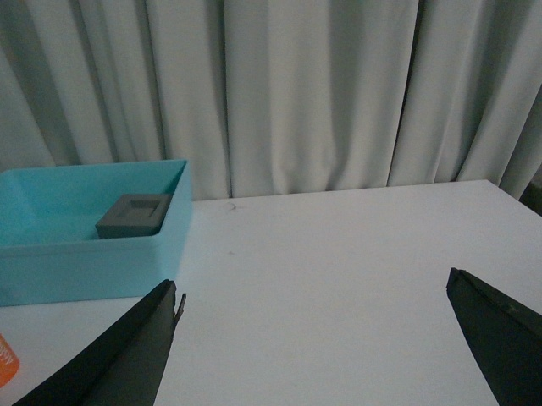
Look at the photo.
> What is the depth gap between the gripper fingertips and the square-recess cube near 134,214, along the approach direction only (mm)?
about 344 millimetres
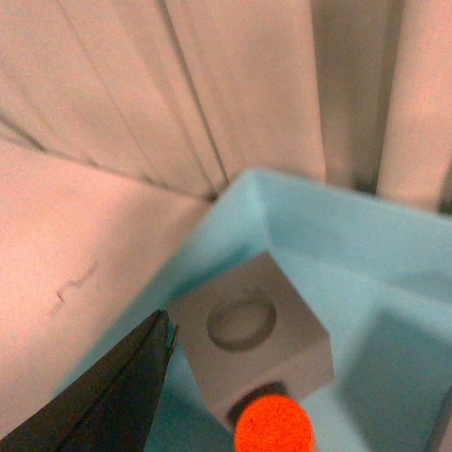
> What is the depth gap between the gripper fingertips and the orange cylinder near 273,426, along the approach direction only (mm)?
about 56 millimetres
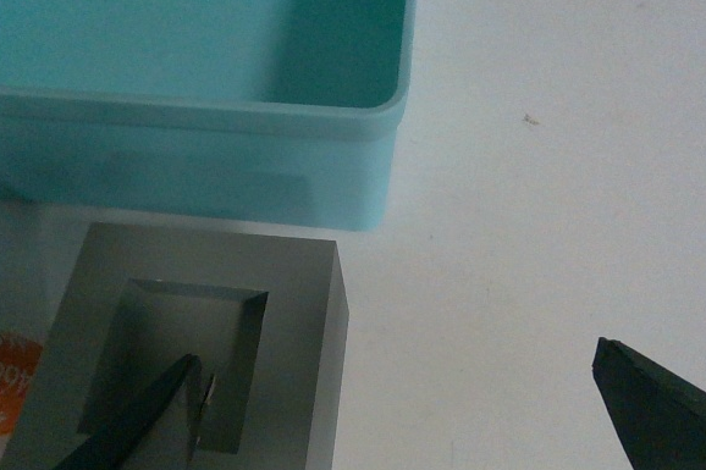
> What is the depth gap between the gripper fingertips and the matte gray square-recessed cube near 296,343, along the approach direction only (mm)?
about 42 millimetres
